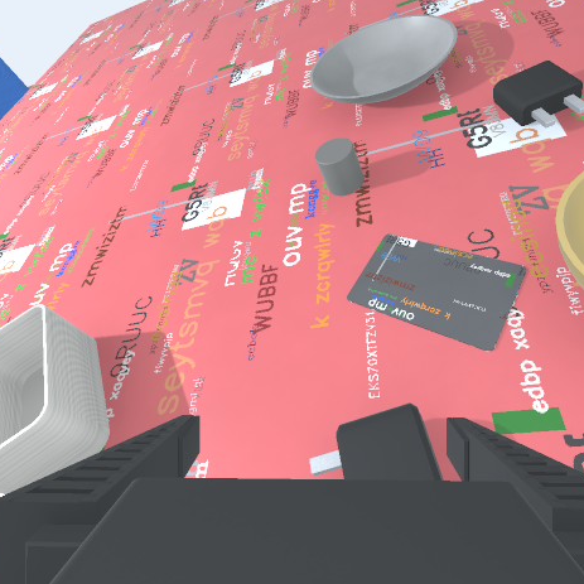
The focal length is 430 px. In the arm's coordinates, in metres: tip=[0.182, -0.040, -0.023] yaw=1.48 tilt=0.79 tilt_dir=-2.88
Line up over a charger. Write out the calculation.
Charger: pixel (382, 448)
Going straight down, the gripper lands at: (350, 461)
Offset right in the picture ~ 0.014 m
Offset up in the picture ~ 0.004 m
Picture right, in the arm's axes = (cos(yaw), sin(yaw)) = (cos(1.48), sin(1.48)) = (0.091, 0.996)
Picture up, in the arm's axes = (-sin(yaw), cos(yaw)) = (-0.996, 0.091)
Move = offset right * picture right + offset up * picture up = 0.014 * (0.091, 0.996) + 0.004 * (-0.996, 0.091) = (-0.003, 0.014) m
Target = tip + move = (0.182, -0.040) + (-0.003, 0.014) = (0.179, -0.026) m
Length of the move = sqrt((-0.003)**2 + 0.014**2) = 0.014 m
Lined up before moving (within 0.02 m)? 0.014 < 0.02, so yes
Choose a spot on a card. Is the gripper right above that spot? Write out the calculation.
Card: pixel (439, 289)
Going straight down, the gripper lands at: (350, 461)
Offset right in the picture ~ 0.049 m
Offset up in the picture ~ 0.090 m
Picture right, in the arm's axes = (cos(yaw), sin(yaw)) = (cos(1.48), sin(1.48)) = (0.091, 0.996)
Picture up, in the arm's axes = (-sin(yaw), cos(yaw)) = (-0.996, 0.091)
Move = offset right * picture right + offset up * picture up = 0.049 * (0.091, 0.996) + 0.090 * (-0.996, 0.091) = (-0.085, 0.057) m
Target = tip + move = (0.182, -0.040) + (-0.085, 0.057) = (0.097, 0.017) m
Length of the move = sqrt((-0.085)**2 + 0.057**2) = 0.102 m
Lined up (within 0.02 m)? 0.102 >= 0.02, so no
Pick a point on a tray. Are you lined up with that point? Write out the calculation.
Tray: pixel (17, 399)
Going straight down, the gripper lands at: (350, 461)
Offset right in the picture ~ -0.235 m
Offset up in the picture ~ 0.062 m
Picture right, in the arm's axes = (cos(yaw), sin(yaw)) = (cos(1.48), sin(1.48)) = (0.091, 0.996)
Picture up, in the arm's axes = (-sin(yaw), cos(yaw)) = (-0.996, 0.091)
Move = offset right * picture right + offset up * picture up = -0.235 * (0.091, 0.996) + 0.062 * (-0.996, 0.091) = (-0.083, -0.228) m
Target = tip + move = (0.182, -0.040) + (-0.083, -0.228) = (0.099, -0.268) m
Length of the move = sqrt((-0.083)**2 + (-0.228)**2) = 0.243 m
Lined up (within 0.02 m)? 0.243 >= 0.02, so no
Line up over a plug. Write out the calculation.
Plug: pixel (539, 93)
Going straight down, the gripper lands at: (350, 461)
Offset right in the picture ~ 0.140 m
Offset up in the picture ~ 0.216 m
Picture right, in the arm's axes = (cos(yaw), sin(yaw)) = (cos(1.48), sin(1.48)) = (0.091, 0.996)
Picture up, in the arm's axes = (-sin(yaw), cos(yaw)) = (-0.996, 0.091)
Move = offset right * picture right + offset up * picture up = 0.140 * (0.091, 0.996) + 0.216 * (-0.996, 0.091) = (-0.202, 0.159) m
Target = tip + move = (0.182, -0.040) + (-0.202, 0.159) = (-0.020, 0.119) m
Length of the move = sqrt((-0.202)**2 + 0.159**2) = 0.257 m
Lined up before moving (within 0.02 m)? 0.257 >= 0.02, so no
